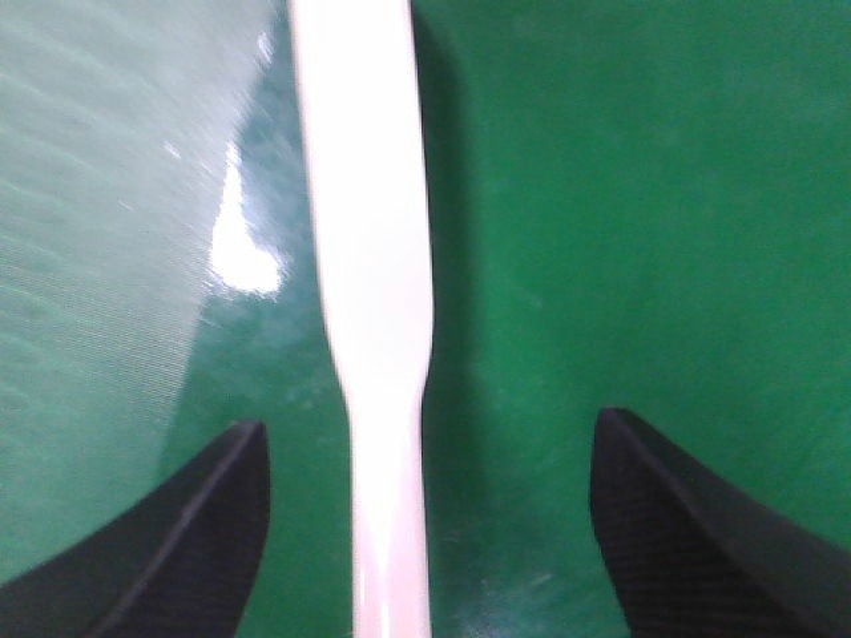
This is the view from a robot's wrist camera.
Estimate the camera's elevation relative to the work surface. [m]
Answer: It's 0.277 metres up.
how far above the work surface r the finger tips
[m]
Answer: I'd estimate 0.158 metres.
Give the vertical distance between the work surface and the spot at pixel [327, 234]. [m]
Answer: It's 0.052 metres up.
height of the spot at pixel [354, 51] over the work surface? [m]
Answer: Its height is 0.055 metres.
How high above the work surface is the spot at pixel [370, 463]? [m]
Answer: Its height is 0.060 metres.
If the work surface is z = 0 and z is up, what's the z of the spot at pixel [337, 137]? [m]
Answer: Its height is 0.054 metres.
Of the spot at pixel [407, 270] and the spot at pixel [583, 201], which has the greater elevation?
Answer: It's the spot at pixel [407, 270].
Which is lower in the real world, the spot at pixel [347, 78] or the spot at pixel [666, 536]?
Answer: It's the spot at pixel [347, 78].
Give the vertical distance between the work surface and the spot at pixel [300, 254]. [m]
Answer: Its height is 0.000 metres.
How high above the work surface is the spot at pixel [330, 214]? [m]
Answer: Its height is 0.053 metres.
